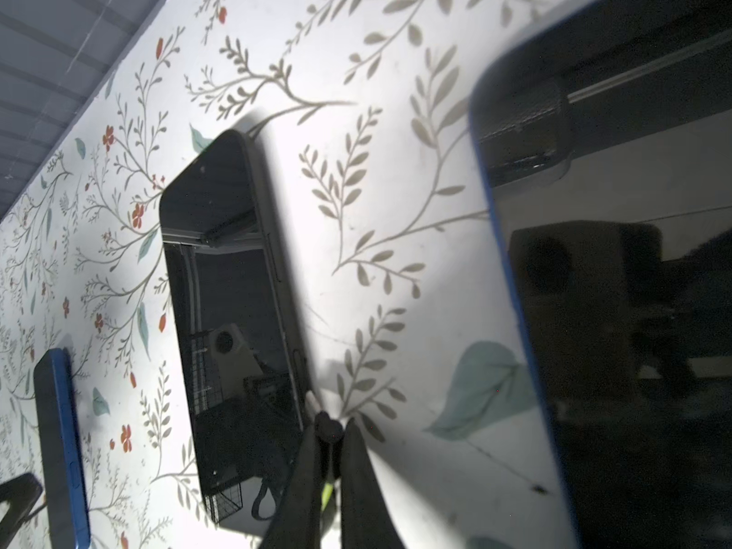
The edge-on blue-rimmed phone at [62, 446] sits 0.213 m from the camera.
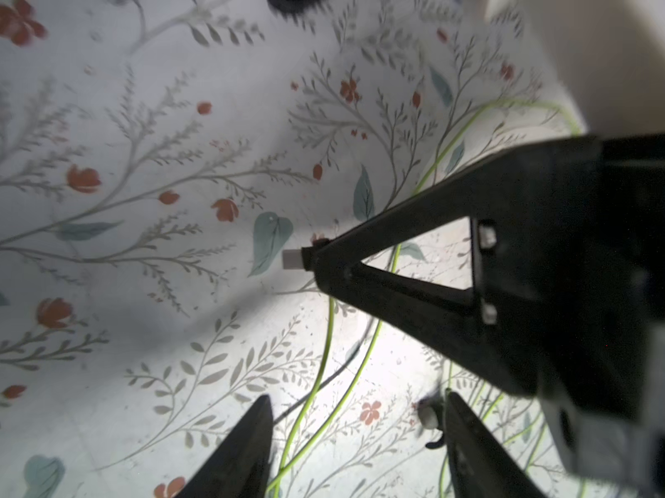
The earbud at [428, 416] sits 0.176 m from the camera.
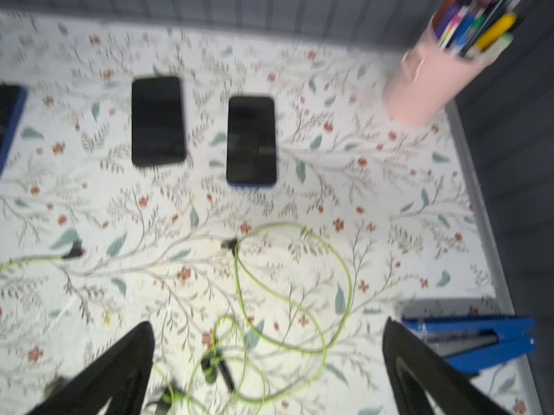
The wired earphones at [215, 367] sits 0.253 m from the camera.
